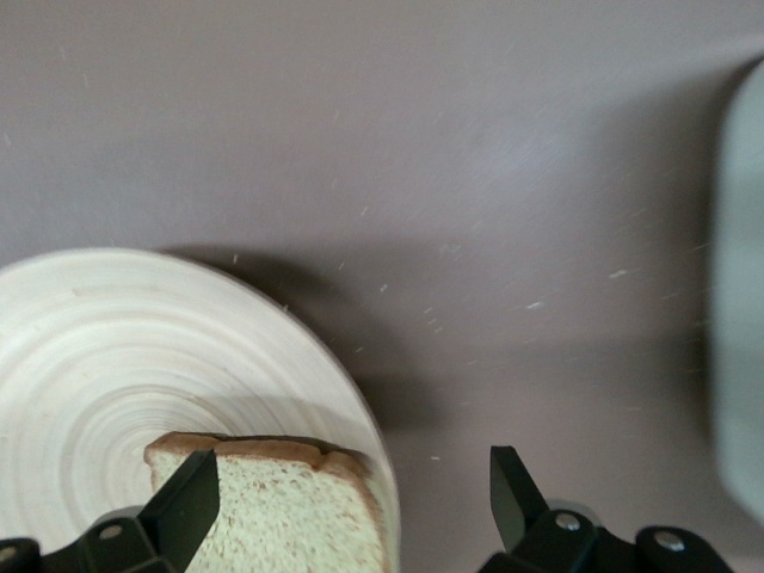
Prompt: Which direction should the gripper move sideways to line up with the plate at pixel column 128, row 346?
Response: left

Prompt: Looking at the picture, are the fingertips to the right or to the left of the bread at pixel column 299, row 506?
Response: right

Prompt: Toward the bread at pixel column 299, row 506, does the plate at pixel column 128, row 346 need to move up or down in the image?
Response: down

